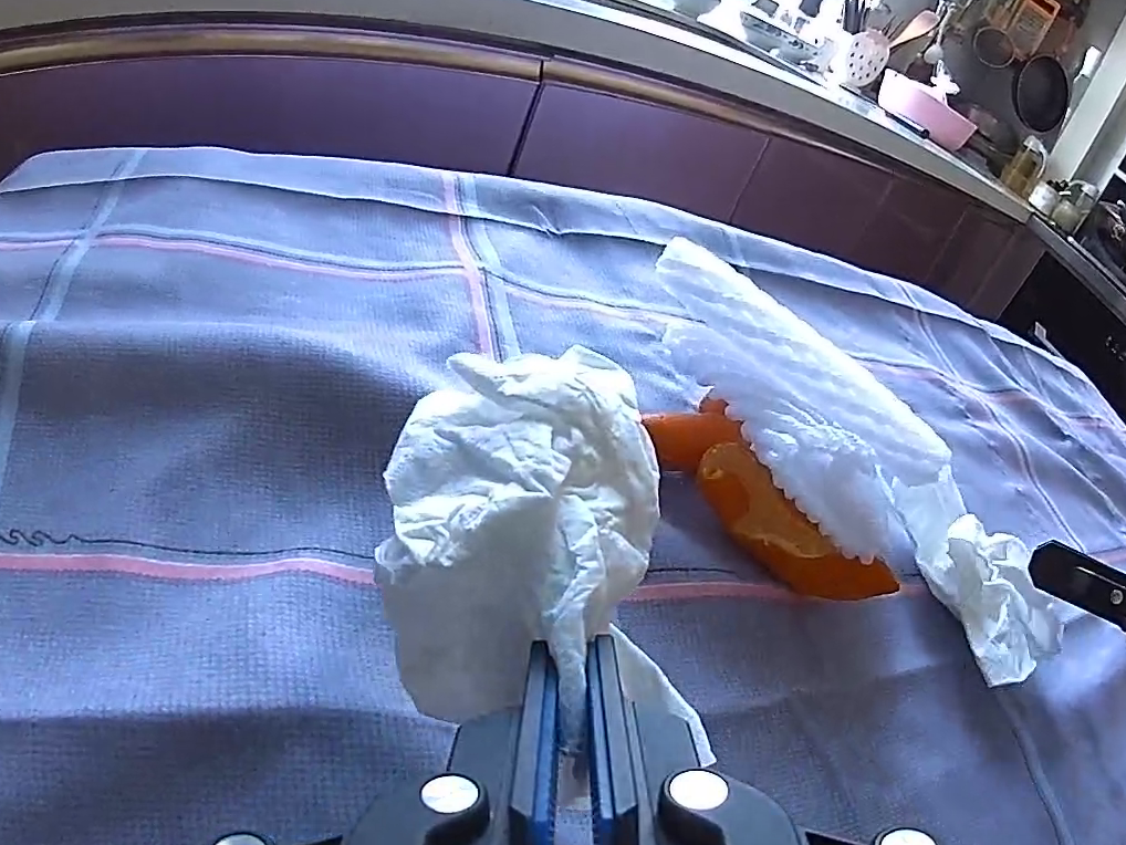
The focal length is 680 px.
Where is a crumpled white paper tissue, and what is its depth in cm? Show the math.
Pixel: (515, 491)
Opposite edges: (383, 596), (649, 546)
Size in pixels = √((649 - 383)² + (596 - 546)²) = 271 px
Physical size ≈ 5.1 cm
Distance from the camera = focal length × physical size / size in pixels = 680 × 5.1 / 271 = 12.8 cm
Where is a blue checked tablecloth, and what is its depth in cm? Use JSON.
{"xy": [117, 436], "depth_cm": 15.6}
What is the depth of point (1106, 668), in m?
0.248
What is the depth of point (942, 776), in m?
0.179
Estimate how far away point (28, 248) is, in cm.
18.7
